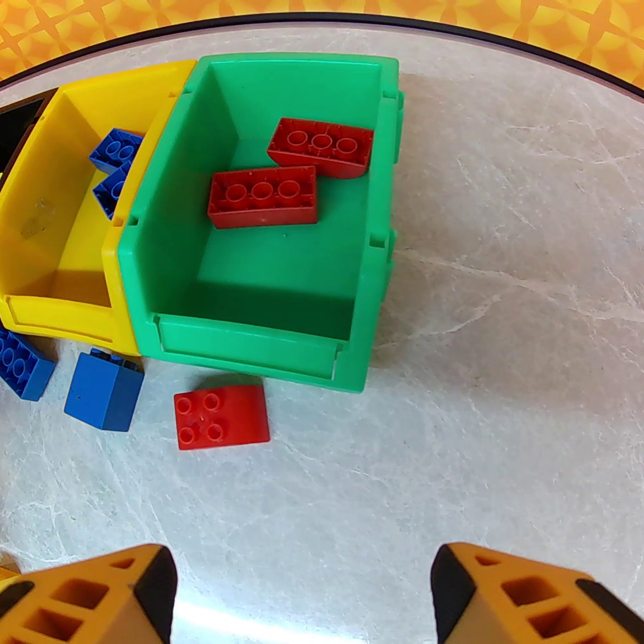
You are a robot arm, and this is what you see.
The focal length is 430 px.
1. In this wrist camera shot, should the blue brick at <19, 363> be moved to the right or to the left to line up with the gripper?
right
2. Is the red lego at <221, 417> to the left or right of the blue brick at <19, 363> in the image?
right
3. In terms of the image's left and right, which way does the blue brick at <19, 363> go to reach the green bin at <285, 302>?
right
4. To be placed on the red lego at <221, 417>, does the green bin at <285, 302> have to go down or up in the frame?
down
